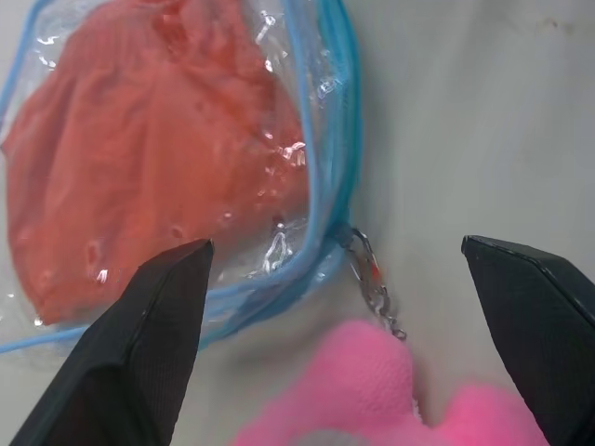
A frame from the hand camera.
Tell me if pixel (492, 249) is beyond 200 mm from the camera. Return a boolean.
False

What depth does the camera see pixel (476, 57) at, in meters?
0.154 m

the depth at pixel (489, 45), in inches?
6.0 in

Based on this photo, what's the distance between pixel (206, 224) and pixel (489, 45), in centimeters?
13.8 cm

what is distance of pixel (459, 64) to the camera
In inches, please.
6.2 in

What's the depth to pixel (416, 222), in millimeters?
142 mm

